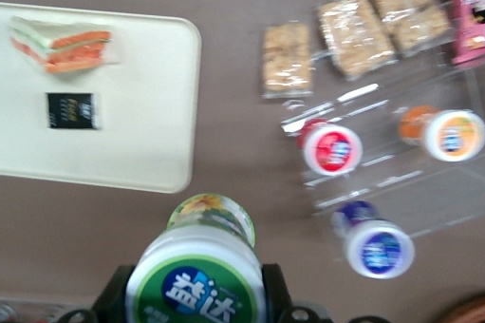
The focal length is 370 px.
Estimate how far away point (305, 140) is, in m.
0.42
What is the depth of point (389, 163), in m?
0.56
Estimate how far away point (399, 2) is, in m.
0.48
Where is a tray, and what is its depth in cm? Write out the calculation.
Position in the image: (140, 147)
Edges: (63, 181), (78, 9)
Apparent size = sqrt((78 - 63)**2 + (181 - 9)**2) = 173 px
True size ~ 26.7 cm
Depth = focal length * true size / apparent size = 370 * 26.7 / 173 = 57.1 cm
